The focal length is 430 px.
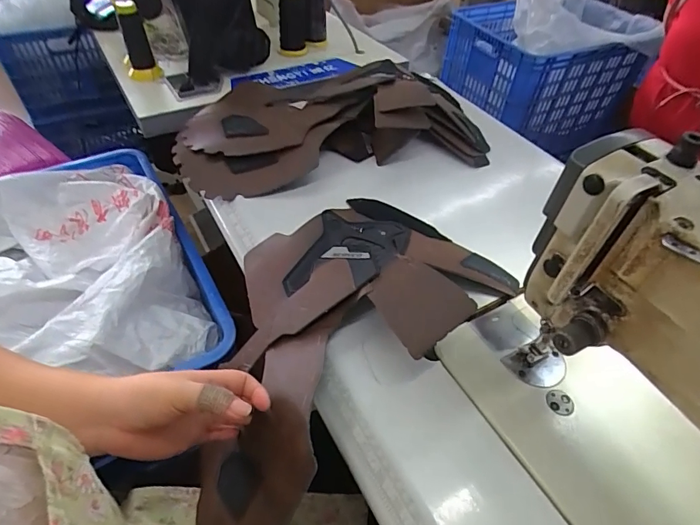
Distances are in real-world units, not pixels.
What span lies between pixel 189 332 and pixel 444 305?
1.260 ft

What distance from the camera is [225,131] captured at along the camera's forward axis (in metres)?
0.644

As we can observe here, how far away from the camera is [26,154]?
1.046m

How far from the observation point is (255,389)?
1.273 feet

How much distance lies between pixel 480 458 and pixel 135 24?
785mm

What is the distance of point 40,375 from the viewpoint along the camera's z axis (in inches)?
13.49

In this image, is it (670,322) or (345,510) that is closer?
(670,322)

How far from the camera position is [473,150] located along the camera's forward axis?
2.200ft

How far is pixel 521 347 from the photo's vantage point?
436 millimetres

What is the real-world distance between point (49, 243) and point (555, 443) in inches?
32.48

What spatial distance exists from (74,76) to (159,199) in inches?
36.63

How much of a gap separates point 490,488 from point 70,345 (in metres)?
0.484

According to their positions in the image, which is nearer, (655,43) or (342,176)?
(342,176)

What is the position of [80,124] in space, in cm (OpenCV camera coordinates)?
(-90.7, -46.6, 144.4)

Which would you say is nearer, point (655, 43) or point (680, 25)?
point (680, 25)

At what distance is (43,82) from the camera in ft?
4.376

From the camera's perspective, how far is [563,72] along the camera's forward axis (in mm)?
1205

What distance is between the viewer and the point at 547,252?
1.084ft

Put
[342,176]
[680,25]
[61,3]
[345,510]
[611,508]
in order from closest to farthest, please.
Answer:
1. [611,508]
2. [345,510]
3. [342,176]
4. [680,25]
5. [61,3]

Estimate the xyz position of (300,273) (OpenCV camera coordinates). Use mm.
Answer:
(-55, 12, 472)

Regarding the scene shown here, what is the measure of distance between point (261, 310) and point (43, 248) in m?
0.499

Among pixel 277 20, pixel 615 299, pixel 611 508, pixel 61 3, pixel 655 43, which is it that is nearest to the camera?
pixel 615 299

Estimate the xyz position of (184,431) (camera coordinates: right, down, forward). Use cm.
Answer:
(-13.8, 14.1, 35.6)
